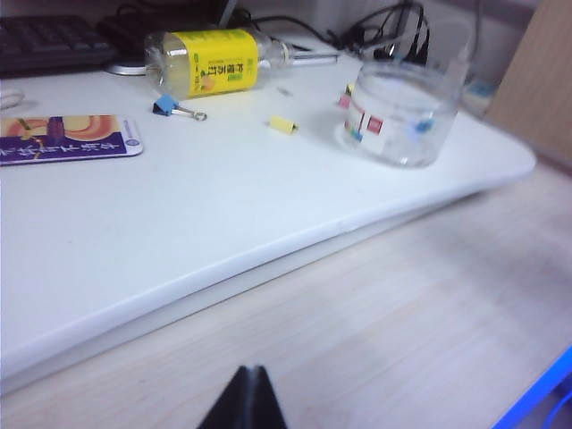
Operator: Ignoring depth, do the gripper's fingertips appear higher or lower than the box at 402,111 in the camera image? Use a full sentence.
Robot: The gripper's fingertips are lower in the camera image.
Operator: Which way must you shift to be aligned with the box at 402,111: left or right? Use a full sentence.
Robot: For alignment with the box at 402,111, the direction of travel is right.
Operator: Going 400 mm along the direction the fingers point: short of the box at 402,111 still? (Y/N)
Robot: N
